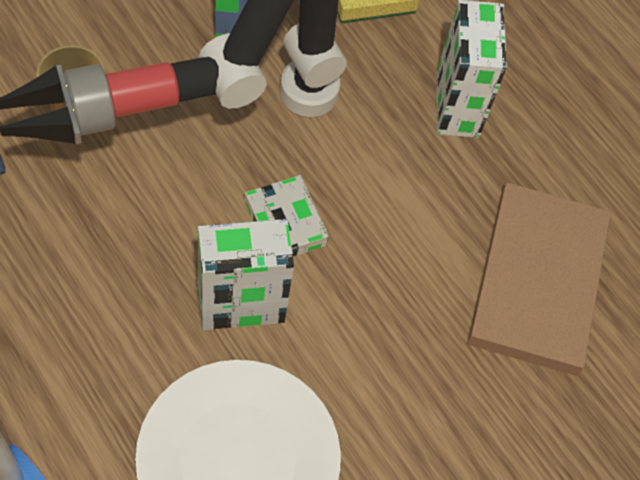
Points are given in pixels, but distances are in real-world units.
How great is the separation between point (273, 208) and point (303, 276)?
92mm

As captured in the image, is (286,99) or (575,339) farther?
(286,99)

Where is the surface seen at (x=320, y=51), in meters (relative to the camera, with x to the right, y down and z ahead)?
(0.001, -0.233, 1.447)

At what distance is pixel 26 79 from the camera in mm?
1537

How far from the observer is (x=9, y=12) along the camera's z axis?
1584 millimetres

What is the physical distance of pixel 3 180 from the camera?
146.5 centimetres

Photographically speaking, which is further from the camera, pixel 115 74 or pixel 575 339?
pixel 575 339

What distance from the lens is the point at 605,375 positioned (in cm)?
141.6

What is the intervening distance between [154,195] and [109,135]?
106 mm

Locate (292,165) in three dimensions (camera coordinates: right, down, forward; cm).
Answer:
(-3.5, -9.6, 151.3)

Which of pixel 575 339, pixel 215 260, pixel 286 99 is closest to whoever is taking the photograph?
pixel 215 260

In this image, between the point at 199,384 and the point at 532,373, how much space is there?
399 millimetres

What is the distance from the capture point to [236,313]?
1365mm

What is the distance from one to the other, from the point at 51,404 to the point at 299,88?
0.512m

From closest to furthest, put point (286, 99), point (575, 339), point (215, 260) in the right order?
point (215, 260) → point (575, 339) → point (286, 99)

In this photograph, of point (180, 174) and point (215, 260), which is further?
point (180, 174)

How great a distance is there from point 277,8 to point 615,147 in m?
0.540

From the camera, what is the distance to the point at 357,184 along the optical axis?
1.509m

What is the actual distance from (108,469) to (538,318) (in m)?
0.535

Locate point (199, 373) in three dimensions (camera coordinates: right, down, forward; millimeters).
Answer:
(-139, 154, 1351)

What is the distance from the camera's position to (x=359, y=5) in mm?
1602

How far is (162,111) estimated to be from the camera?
1.533 meters

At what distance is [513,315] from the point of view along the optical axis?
4.631ft
